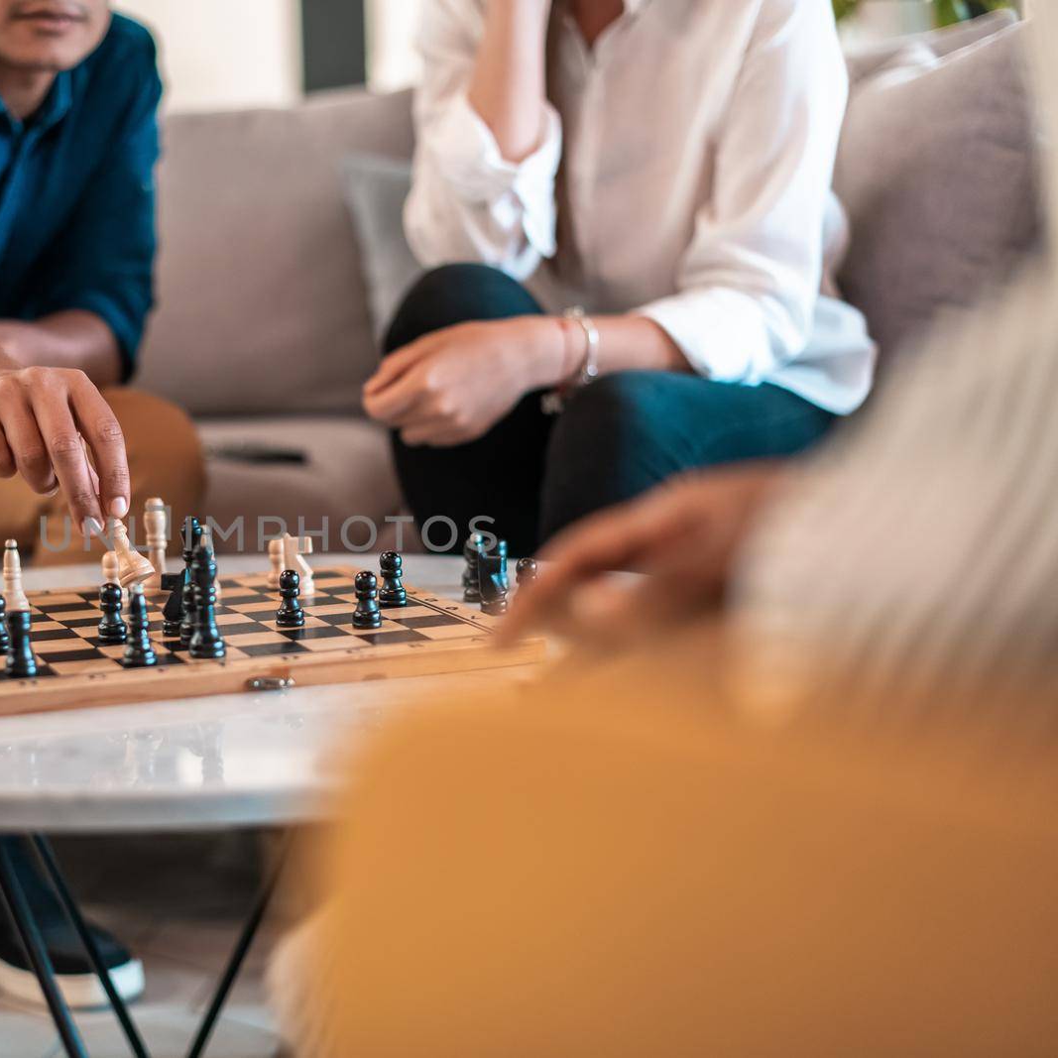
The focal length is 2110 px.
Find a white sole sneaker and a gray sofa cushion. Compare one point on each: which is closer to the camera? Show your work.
White sole sneaker: at (7, 973), depth ≈ 214.1 cm
Gray sofa cushion: at (938, 184), depth ≈ 243.1 cm
Depths: 214.1 < 243.1
Closer: white sole sneaker
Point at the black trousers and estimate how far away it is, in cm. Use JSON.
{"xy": [582, 436], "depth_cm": 211.0}
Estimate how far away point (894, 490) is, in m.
1.109
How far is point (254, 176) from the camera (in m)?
3.039
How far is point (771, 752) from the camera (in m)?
1.079
